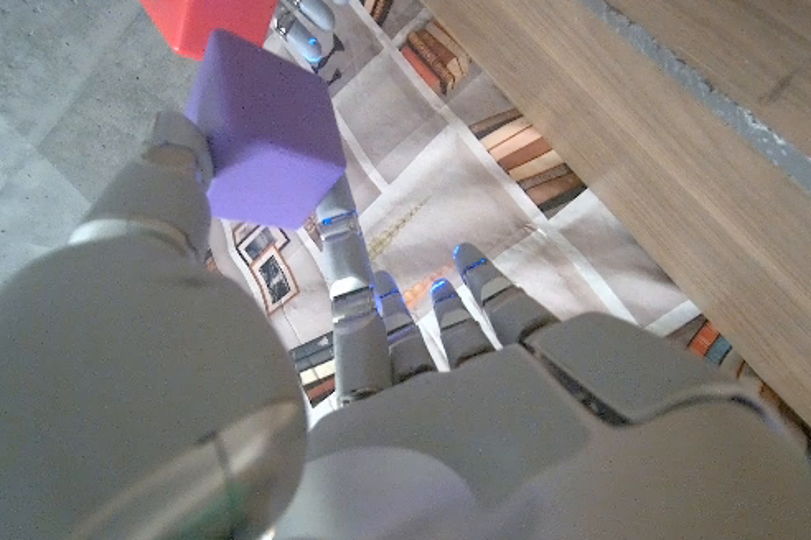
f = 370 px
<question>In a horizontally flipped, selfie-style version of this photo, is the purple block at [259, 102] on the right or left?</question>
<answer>right</answer>
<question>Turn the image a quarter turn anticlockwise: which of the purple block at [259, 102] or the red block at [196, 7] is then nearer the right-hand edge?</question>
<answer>the purple block</answer>
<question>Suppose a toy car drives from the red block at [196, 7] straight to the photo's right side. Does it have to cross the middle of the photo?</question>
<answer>yes</answer>
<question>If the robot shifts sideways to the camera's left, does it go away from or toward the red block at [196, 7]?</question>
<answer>toward</answer>
